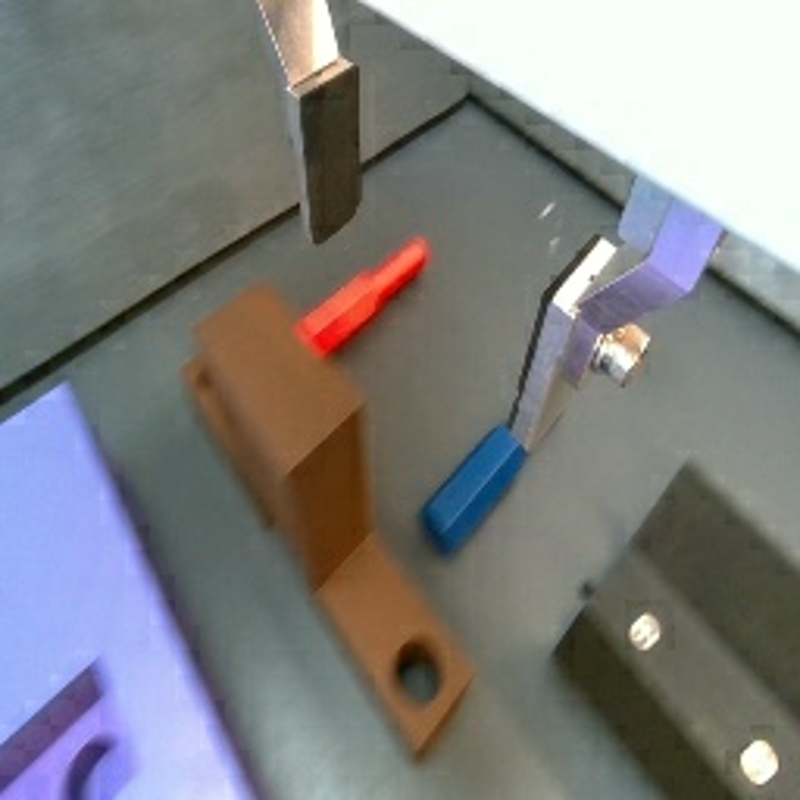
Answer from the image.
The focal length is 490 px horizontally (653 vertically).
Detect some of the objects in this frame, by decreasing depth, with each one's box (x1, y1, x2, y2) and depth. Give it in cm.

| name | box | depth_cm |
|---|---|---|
| red plastic peg | [297, 238, 431, 356] | 28.2 |
| black metal bracket | [556, 466, 800, 800] | 21.2 |
| purple plastic part | [0, 388, 256, 800] | 17.6 |
| brown bracket | [184, 288, 472, 756] | 15.3 |
| purple plastic part | [566, 200, 722, 388] | 9.0 |

